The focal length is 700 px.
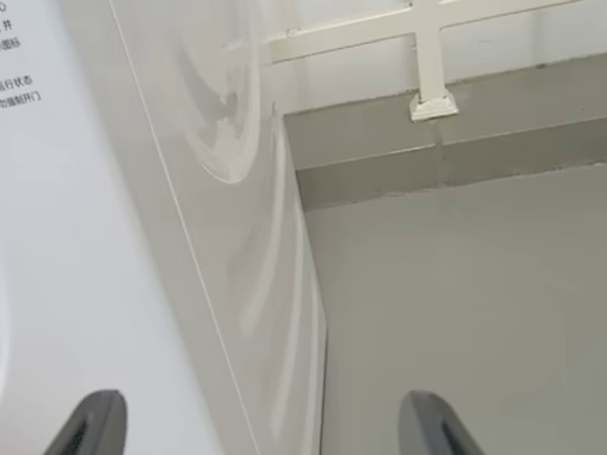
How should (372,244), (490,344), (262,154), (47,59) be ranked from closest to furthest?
(47,59), (262,154), (490,344), (372,244)

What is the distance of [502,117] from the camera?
41.71 inches

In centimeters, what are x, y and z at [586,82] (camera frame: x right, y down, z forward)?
(41.8, -21.2, 109.2)

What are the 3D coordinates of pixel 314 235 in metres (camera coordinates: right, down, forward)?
(0.016, 0.014, 1.012)

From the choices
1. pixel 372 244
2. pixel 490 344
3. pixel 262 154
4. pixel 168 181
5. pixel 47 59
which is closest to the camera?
pixel 47 59

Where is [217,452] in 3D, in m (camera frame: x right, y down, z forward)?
(-0.045, 0.121, 0.359)

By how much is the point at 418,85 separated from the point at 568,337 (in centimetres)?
55.5

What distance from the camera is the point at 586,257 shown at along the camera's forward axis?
0.838m

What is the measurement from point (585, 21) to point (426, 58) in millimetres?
263

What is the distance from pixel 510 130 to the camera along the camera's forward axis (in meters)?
1.029

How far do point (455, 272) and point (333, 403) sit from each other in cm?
24.9

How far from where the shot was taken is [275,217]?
23.23 inches

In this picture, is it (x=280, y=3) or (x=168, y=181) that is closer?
(x=168, y=181)

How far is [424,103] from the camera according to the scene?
43.71 inches

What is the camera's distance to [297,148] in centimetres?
111.0

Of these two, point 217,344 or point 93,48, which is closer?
point 93,48

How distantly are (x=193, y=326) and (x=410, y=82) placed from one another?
35.19 inches

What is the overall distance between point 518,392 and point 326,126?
0.609 metres

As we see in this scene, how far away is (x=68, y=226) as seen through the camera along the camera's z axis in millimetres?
291

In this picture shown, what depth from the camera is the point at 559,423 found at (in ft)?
2.088

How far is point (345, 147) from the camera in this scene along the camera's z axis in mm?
1090

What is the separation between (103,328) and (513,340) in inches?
21.01

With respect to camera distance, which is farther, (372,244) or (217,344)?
(372,244)
